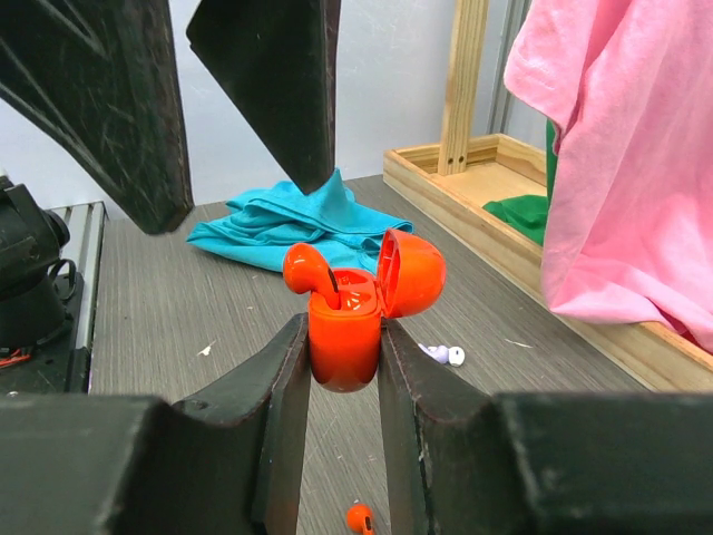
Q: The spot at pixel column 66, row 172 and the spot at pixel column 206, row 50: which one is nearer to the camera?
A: spot at pixel column 206, row 50
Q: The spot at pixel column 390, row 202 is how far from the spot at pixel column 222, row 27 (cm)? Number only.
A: 52.8
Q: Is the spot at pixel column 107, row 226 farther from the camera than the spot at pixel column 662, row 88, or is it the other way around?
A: spot at pixel column 107, row 226
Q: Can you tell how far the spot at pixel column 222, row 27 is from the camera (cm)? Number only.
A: 14.3
